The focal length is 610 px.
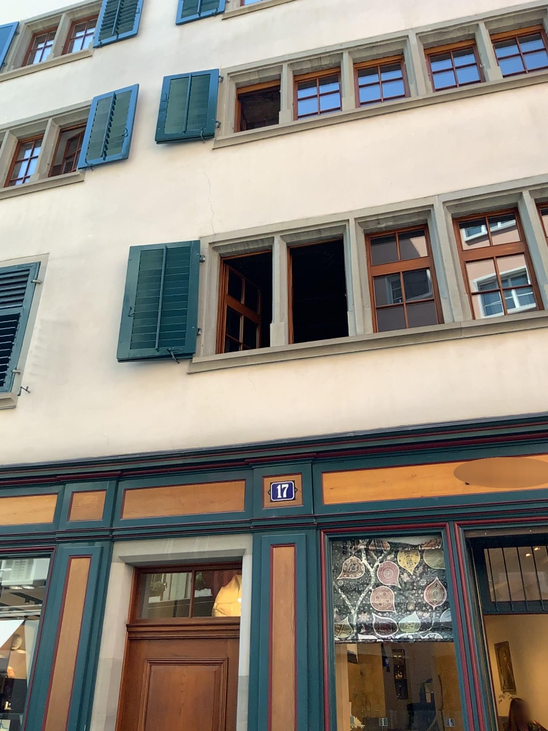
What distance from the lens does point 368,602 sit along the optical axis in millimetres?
4430

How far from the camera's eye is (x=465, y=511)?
4387 millimetres

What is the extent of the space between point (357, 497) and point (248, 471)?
0.90 meters

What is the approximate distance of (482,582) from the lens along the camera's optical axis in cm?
420

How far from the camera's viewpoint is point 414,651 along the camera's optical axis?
13.9ft

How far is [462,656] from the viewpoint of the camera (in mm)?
3990

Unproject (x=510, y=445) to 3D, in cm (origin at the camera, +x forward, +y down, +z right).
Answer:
(445, 60, 172)

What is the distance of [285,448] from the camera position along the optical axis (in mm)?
4883

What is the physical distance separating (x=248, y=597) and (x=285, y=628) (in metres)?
0.38

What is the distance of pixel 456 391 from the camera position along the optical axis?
4.80 metres

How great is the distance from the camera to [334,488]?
186 inches

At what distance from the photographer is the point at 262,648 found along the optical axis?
4.35 meters

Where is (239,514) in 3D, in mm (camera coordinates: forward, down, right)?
(4852, 1195, -281)

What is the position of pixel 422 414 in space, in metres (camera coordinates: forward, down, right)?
(4.84, 0.40, 1.17)
